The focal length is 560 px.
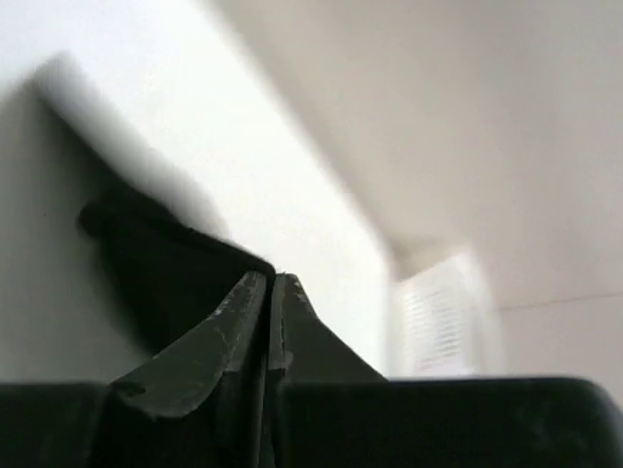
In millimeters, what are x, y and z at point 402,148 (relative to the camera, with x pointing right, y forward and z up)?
(120, 743, 114)

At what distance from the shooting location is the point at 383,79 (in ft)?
2.148

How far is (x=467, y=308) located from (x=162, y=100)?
715 mm

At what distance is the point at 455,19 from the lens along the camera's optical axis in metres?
0.584

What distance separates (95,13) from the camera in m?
0.413

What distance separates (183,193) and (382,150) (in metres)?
0.356

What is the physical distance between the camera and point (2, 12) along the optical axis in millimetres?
338

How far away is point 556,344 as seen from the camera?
0.981m

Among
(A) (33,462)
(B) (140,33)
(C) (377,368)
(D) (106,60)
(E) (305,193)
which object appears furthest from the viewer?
(C) (377,368)

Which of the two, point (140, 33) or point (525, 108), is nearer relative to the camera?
point (140, 33)

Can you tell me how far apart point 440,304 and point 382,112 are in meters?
0.367

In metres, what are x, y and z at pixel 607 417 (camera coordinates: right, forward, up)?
(0.018, 0.034, -0.011)

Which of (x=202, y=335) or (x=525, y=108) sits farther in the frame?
(x=525, y=108)

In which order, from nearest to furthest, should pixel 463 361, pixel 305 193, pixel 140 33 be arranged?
pixel 140 33 < pixel 305 193 < pixel 463 361

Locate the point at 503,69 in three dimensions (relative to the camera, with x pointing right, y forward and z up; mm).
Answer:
(215, 627, 184)

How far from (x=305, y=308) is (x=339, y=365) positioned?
31 mm

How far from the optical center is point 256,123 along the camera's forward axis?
0.606m

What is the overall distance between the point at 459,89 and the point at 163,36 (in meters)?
0.349

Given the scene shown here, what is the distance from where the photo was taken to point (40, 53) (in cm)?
36.0

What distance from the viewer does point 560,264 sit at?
918 mm

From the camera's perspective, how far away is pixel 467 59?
0.622 metres

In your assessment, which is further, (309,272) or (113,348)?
(309,272)

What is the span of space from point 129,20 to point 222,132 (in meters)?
0.134
